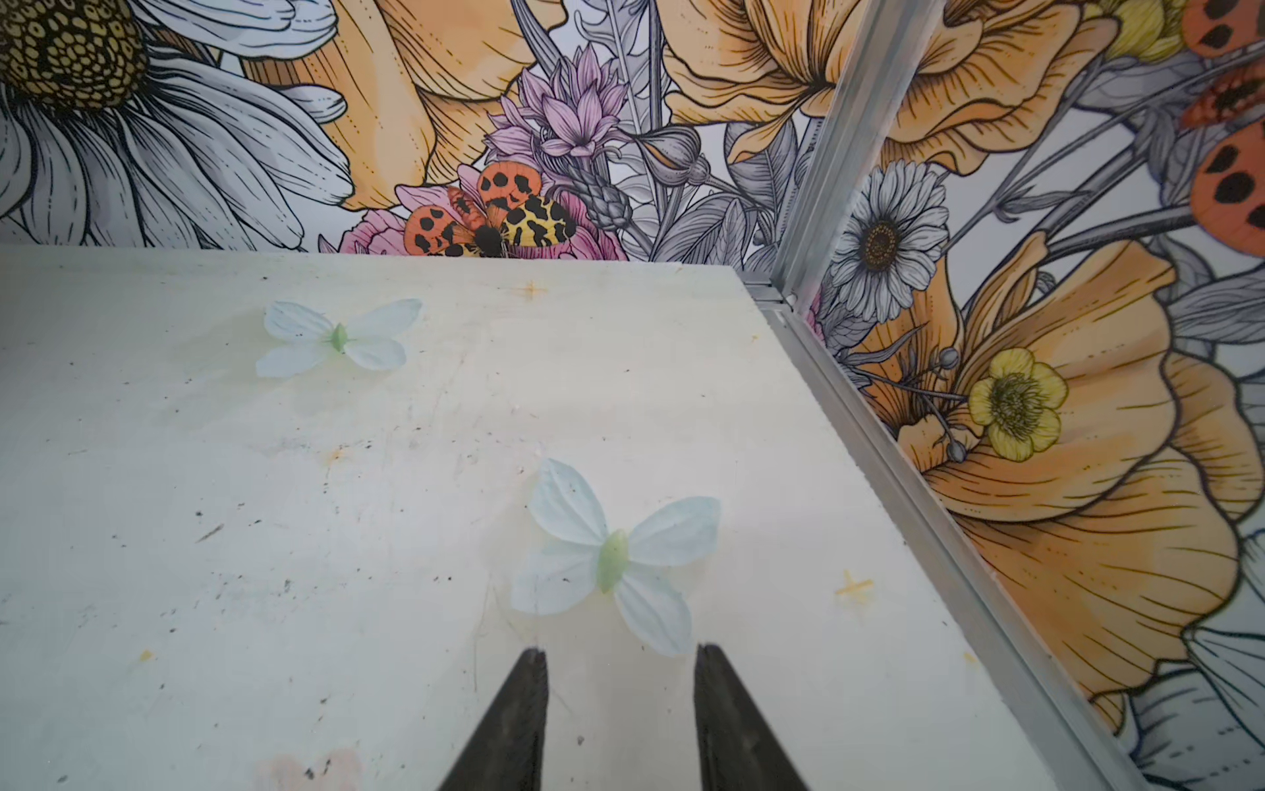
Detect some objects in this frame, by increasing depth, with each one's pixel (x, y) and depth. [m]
- white fabric butterfly: [587, 556]; 0.220 m
- white fabric butterfly: [311, 338]; 0.303 m

